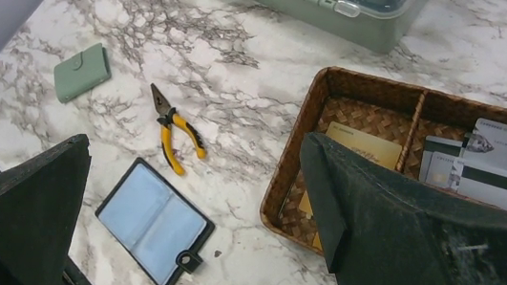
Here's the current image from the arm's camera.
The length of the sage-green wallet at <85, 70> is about 11 centimeters.
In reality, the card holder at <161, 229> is 10 centimeters wide.
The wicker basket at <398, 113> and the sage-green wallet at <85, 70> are 50 centimeters apart.
